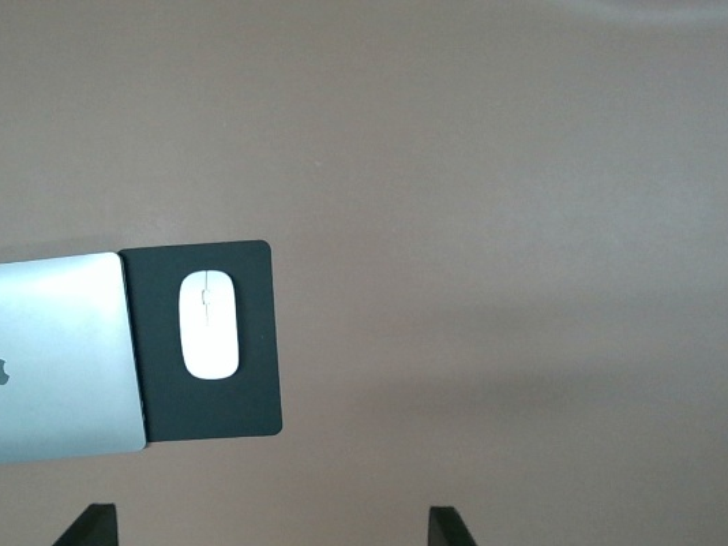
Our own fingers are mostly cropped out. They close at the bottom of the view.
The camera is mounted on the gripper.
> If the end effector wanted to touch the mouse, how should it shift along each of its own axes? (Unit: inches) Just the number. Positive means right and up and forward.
-3.7, 2.3, 15.4
